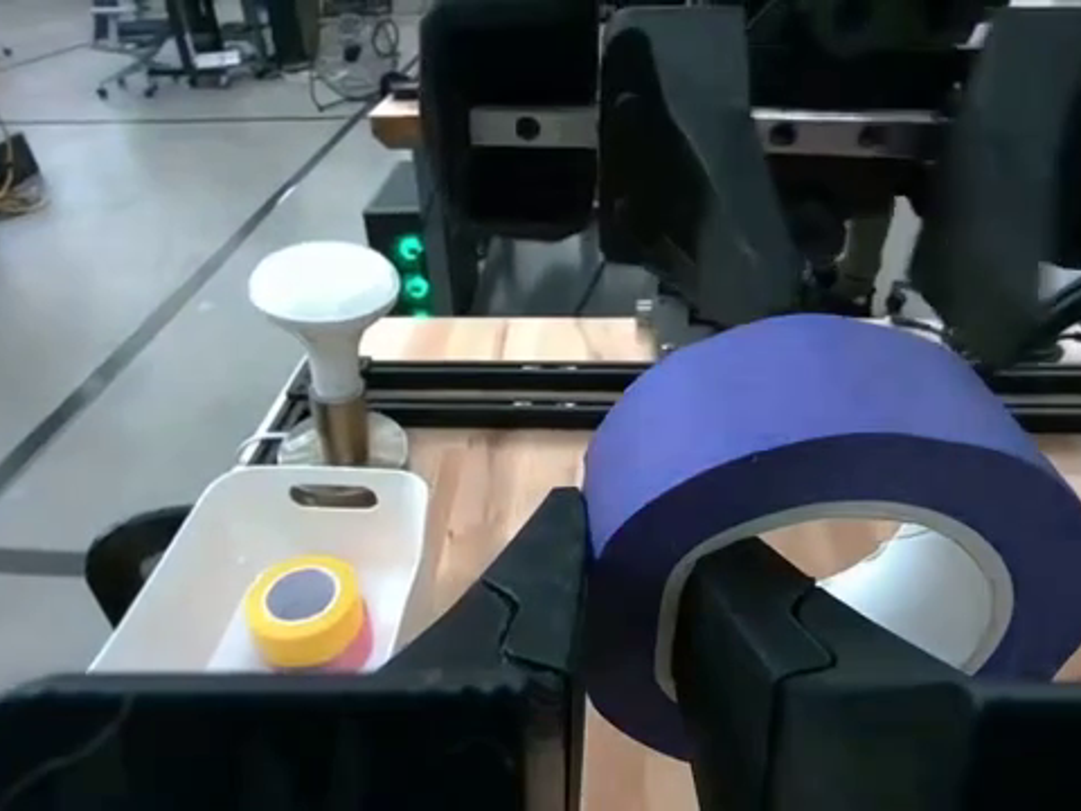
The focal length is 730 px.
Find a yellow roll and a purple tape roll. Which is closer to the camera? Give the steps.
Yellow roll: at (305, 598), depth: about 41.7 cm
Purple tape roll: at (809, 413), depth: about 8.4 cm
Comparison: 8.4 < 41.7
Closer to the camera: purple tape roll
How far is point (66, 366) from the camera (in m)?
2.508
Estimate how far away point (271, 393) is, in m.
2.310
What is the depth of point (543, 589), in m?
0.073
